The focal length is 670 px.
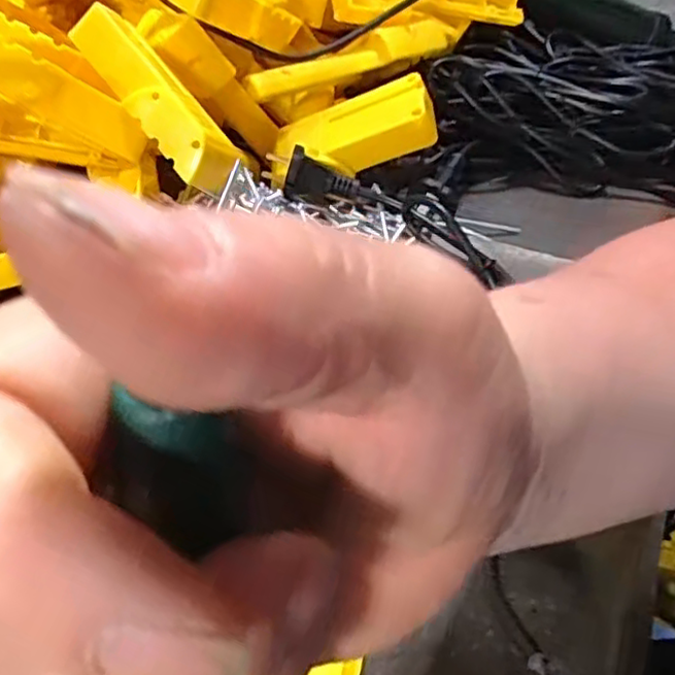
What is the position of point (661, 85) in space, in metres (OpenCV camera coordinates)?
(0.242, -0.192, 0.535)

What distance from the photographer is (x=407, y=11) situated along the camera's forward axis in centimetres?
47.8

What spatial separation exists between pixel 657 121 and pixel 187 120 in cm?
35.1

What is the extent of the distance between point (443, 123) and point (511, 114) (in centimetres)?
4.9

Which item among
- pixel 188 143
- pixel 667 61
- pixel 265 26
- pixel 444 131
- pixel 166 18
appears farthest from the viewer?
pixel 667 61

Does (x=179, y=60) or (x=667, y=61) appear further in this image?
(x=667, y=61)

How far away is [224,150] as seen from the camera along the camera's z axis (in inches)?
14.96

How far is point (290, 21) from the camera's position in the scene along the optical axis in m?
0.46

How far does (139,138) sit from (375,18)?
22.1 centimetres

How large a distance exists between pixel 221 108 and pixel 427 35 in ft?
0.52

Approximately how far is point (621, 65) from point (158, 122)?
1.250 feet

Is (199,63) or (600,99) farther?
(600,99)

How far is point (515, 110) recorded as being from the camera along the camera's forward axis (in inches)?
19.66

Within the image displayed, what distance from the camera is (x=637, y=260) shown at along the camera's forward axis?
0.22 m

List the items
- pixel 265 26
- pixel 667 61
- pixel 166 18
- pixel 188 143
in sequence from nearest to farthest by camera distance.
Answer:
1. pixel 188 143
2. pixel 166 18
3. pixel 265 26
4. pixel 667 61

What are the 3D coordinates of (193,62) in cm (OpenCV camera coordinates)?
(-9.0, -17.0, 40.2)

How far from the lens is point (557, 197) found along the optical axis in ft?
1.62

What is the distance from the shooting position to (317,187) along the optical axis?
1.365 feet

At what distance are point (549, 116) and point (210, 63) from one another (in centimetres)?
24.9

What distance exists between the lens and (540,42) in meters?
0.56

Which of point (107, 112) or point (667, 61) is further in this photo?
point (667, 61)

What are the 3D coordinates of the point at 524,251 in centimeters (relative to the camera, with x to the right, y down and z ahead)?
(10.9, -5.1, 41.3)

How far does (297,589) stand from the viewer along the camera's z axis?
85 mm
